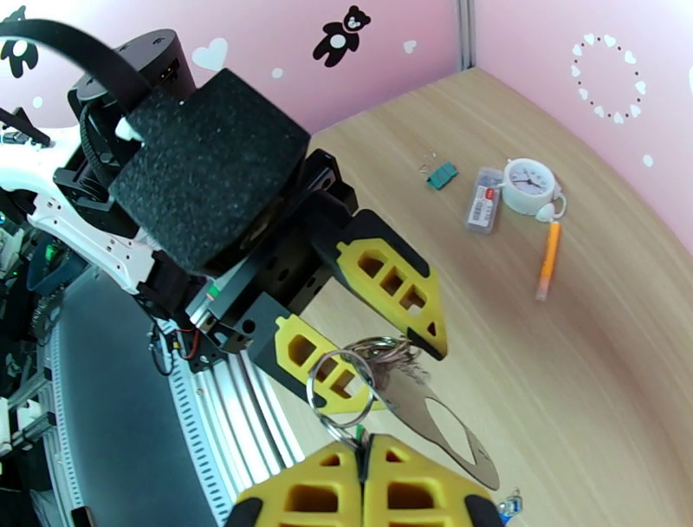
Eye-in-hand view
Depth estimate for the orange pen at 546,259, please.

approximately 0.471 m

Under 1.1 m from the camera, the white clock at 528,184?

yes

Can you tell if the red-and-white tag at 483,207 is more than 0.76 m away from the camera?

no

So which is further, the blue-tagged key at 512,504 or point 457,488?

the blue-tagged key at 512,504

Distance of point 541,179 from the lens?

approximately 0.513 m

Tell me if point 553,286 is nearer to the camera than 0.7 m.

yes

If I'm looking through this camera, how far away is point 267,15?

approximately 0.534 m

